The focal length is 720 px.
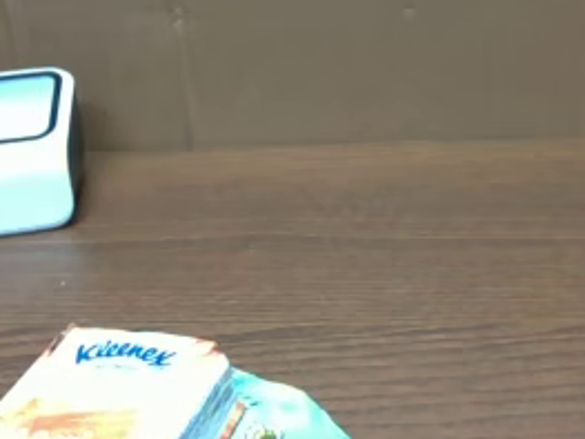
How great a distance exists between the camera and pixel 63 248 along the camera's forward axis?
0.511 meters

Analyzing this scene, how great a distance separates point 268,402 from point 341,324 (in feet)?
0.688

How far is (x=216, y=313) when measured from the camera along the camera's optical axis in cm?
43.3

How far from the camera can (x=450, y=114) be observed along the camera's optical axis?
2.006ft

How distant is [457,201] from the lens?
526 millimetres

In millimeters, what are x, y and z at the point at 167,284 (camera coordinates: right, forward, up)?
(-78, 463, -40)

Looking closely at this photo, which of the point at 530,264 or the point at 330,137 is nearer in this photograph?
the point at 530,264

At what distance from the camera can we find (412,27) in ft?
1.891

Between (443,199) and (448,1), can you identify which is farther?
(448,1)

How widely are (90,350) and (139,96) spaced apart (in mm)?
464

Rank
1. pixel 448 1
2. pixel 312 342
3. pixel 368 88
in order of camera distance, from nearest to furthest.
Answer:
pixel 312 342, pixel 448 1, pixel 368 88

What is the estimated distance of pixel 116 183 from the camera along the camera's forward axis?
0.595 m

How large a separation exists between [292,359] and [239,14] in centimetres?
31.6

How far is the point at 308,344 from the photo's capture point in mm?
400

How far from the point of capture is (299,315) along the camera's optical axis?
42.4 centimetres

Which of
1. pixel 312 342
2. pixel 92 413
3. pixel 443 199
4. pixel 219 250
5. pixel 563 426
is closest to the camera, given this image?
pixel 92 413

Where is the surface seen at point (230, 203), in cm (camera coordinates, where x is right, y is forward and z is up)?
(-4.7, 55.1, 1.3)

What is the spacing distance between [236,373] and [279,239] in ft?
0.947

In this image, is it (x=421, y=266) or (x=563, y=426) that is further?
(x=421, y=266)

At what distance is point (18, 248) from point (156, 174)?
133 millimetres

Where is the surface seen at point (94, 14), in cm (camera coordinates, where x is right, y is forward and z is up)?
(-16.7, 60.3, 17.4)

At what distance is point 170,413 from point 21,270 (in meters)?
0.344

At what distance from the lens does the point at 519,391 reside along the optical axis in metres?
0.356
